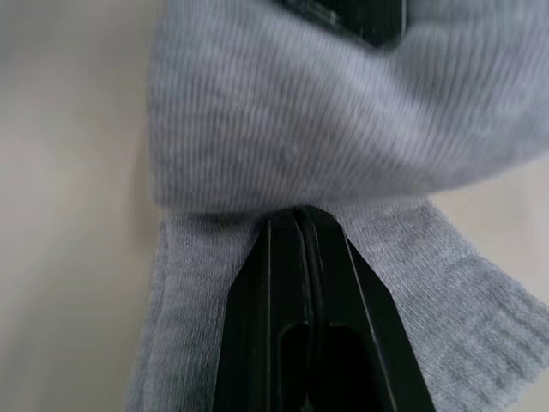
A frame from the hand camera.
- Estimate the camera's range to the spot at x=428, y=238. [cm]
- 8.8 centimeters
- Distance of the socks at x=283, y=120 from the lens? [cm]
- 6.0 centimeters
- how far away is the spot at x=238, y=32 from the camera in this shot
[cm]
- 6.1 centimeters
